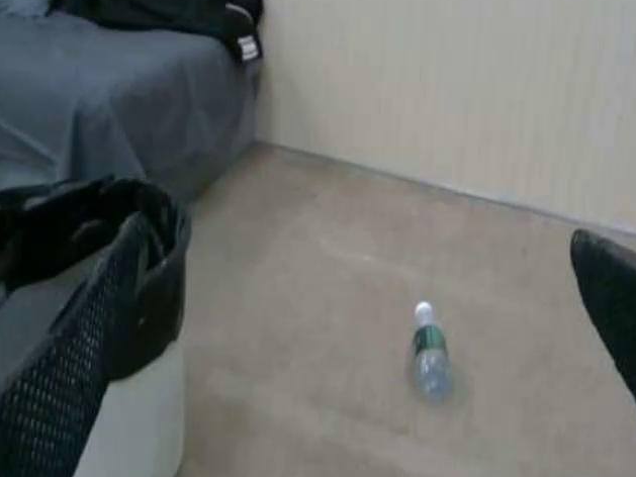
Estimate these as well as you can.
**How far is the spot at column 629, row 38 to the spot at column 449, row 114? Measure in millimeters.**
About 440 mm.

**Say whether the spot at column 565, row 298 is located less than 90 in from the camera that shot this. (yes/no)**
yes

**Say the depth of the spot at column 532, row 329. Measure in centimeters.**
93.0 cm or so.

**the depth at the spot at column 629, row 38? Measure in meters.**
It's about 1.170 m away.

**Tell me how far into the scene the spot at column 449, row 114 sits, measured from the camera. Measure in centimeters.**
136.7 cm.

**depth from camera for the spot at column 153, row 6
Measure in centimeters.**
131.6 cm, roughly.

